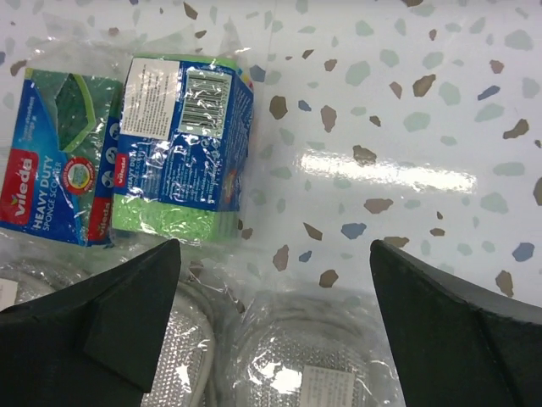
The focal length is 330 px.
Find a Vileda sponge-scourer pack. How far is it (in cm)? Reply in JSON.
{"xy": [187, 112], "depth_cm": 20.7}
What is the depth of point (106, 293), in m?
0.086
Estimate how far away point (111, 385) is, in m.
0.088
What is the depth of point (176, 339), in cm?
21.5
